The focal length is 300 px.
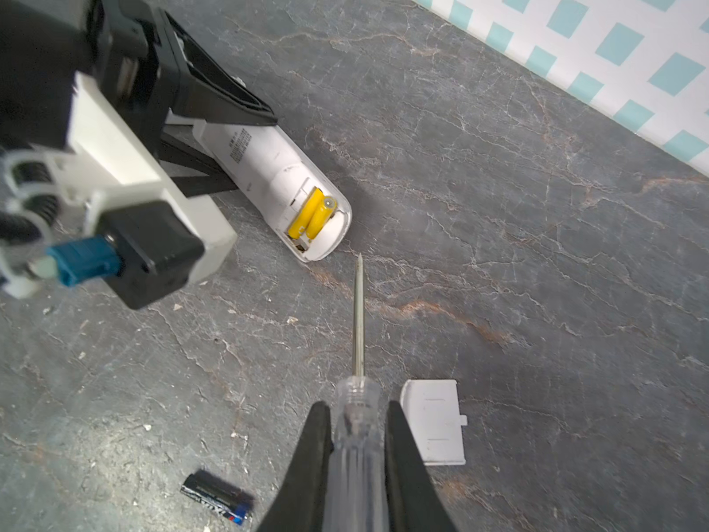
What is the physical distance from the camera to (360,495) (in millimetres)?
69

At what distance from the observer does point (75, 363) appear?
21.7cm

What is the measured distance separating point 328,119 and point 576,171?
0.252m

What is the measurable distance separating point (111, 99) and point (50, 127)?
3.0 centimetres

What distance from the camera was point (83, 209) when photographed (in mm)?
120

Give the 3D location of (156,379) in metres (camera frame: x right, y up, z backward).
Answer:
(-0.139, -0.075, -0.215)

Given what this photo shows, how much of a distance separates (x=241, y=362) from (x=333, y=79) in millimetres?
284

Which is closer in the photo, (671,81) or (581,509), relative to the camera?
(581,509)

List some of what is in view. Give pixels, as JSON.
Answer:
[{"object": "clear-handled screwdriver", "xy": [357, 451]}]

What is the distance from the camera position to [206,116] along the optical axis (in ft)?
0.543

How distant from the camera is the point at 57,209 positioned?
11.4 centimetres

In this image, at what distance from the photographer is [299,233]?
0.224m

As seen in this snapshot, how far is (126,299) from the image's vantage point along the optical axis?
12.7 cm

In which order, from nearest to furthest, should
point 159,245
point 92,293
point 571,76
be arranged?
point 159,245 < point 92,293 < point 571,76

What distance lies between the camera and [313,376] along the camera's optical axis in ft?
0.717

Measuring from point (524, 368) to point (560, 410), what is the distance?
0.034 metres

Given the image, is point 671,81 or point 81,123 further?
point 671,81

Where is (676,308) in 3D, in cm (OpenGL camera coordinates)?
(26.6, -3.3, -24.3)
